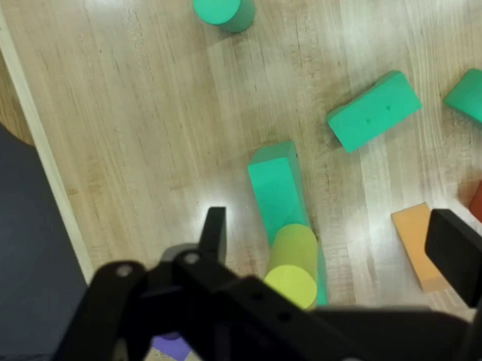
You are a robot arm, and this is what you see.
[request] Hey, the place where the short green block at pixel column 378, row 109 is: how would the yellow cylinder at pixel column 291, row 269 have to move to get there, in the camera's left/right, up/down and forward/back? Answer in mm.
[reply] 82 to the right / 125 up / 69 forward
[request] Is the short green block at pixel column 378, row 109 narrow enough for the robot's fingers, which open to 50 mm?
[reply] Yes.
